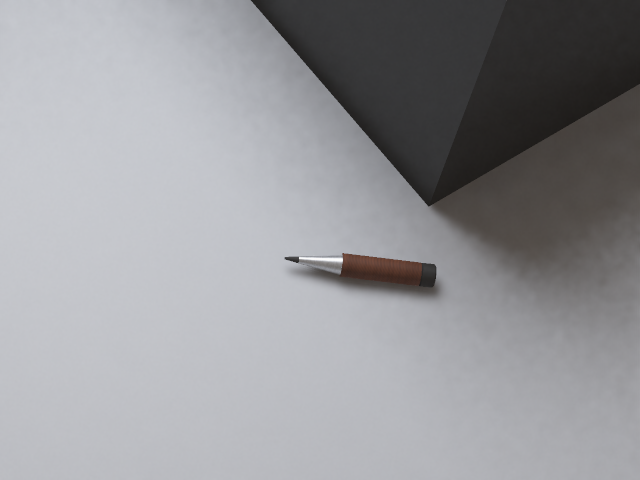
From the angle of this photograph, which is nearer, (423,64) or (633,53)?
(423,64)

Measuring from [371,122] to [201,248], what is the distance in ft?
0.521

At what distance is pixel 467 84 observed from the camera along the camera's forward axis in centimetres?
80.2

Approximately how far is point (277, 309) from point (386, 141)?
155 millimetres

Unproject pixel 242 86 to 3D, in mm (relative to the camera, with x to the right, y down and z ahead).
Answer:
(-58, -114, 950)

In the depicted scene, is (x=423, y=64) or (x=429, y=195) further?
(x=429, y=195)

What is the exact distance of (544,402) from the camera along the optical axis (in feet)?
2.779

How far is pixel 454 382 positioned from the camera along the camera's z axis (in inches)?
33.30

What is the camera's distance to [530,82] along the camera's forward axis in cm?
85.2

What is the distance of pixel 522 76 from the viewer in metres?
0.835

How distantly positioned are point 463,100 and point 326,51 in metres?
0.155

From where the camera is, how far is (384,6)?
2.753ft

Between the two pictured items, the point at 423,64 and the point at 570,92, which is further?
the point at 570,92

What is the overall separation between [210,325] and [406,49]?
0.733ft

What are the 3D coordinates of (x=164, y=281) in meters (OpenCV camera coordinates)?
(-0.104, 0.028, 0.856)

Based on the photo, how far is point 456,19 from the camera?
779 mm

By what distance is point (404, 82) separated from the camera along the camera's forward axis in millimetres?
863
